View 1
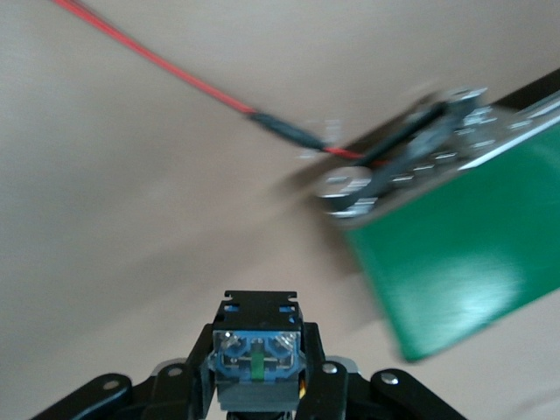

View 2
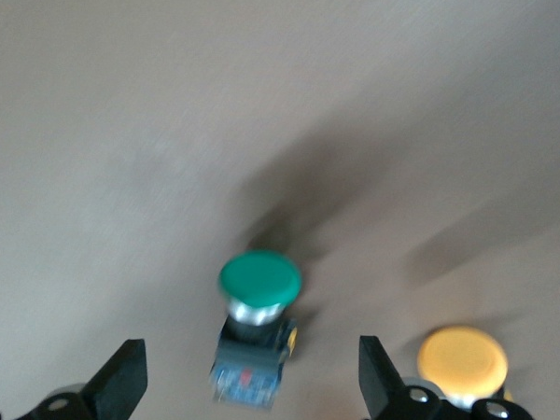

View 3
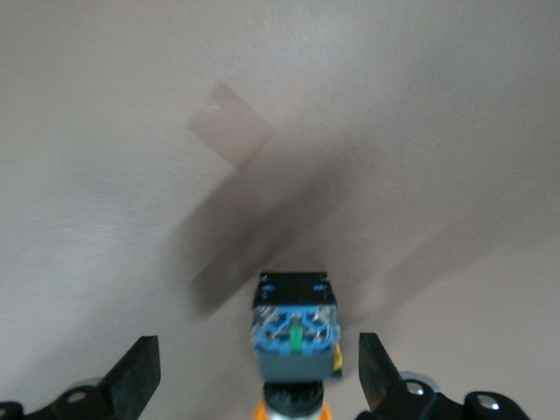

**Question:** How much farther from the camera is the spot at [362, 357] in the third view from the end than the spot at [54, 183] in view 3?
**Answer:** 22.3 centimetres.

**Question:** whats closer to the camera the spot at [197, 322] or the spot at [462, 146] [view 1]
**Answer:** The spot at [462, 146].

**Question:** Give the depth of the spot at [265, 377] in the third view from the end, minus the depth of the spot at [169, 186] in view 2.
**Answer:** -4.4 centimetres.

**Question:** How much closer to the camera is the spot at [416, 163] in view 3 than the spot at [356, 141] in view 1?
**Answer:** 10.3 centimetres.

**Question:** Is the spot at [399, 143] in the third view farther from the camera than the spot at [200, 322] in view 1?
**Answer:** No.

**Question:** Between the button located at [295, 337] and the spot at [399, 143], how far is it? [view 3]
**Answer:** Around 9.2 centimetres.

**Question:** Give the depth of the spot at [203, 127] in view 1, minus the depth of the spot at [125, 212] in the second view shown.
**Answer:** 3.5 centimetres.

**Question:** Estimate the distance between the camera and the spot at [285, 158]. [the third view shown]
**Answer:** Around 14.3 centimetres.

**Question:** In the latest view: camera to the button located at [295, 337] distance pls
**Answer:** Around 14.0 centimetres.

